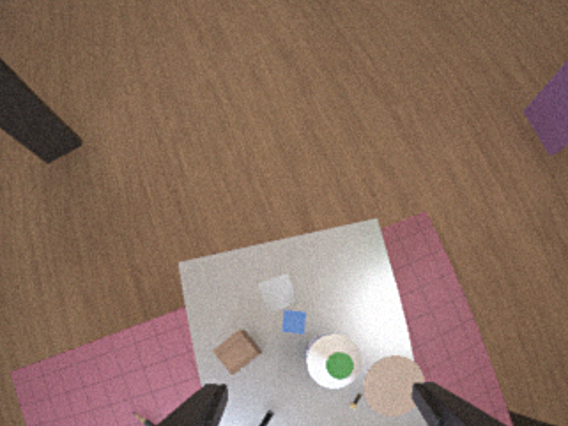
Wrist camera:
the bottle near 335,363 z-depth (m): 0.37
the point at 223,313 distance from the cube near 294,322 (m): 0.12
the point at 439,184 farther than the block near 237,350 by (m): 0.82
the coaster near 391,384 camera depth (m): 0.55
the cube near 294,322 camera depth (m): 0.56
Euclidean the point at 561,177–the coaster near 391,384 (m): 1.39
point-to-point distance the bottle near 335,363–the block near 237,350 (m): 0.20
